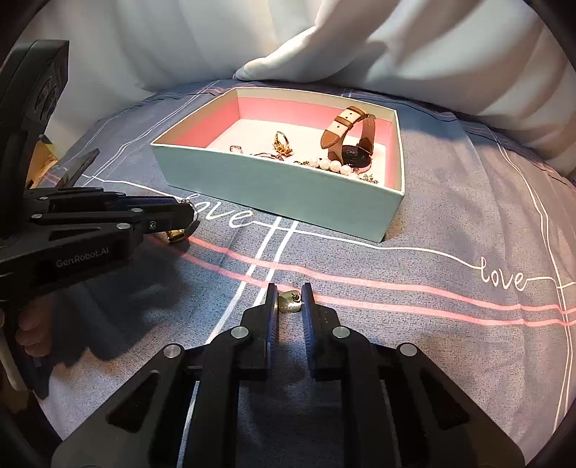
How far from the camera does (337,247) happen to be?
14.9 cm

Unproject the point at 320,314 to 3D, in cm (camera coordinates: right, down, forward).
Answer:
(1.5, 3.7, 9.6)

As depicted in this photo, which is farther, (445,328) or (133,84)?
(133,84)

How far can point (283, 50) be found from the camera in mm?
250

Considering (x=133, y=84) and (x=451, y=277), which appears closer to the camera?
(x=451, y=277)

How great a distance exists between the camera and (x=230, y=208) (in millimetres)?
174

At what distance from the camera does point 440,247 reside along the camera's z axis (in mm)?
138

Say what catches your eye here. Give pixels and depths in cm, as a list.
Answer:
- box [288, 191]: 14.5 cm
- small gold charm [290, 301]: 12.3 cm

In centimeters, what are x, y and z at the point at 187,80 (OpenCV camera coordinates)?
(-27.2, -41.7, 45.9)

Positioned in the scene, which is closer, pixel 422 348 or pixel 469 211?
pixel 422 348

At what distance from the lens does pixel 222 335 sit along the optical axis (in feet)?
0.247

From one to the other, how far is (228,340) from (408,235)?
5.51 inches

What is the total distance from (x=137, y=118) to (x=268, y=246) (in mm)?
484

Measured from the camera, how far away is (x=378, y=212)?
129 mm

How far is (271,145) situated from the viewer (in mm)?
229

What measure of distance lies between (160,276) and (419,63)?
39.5cm

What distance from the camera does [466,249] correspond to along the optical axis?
0.135m

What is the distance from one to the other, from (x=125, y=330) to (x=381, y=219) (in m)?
0.184
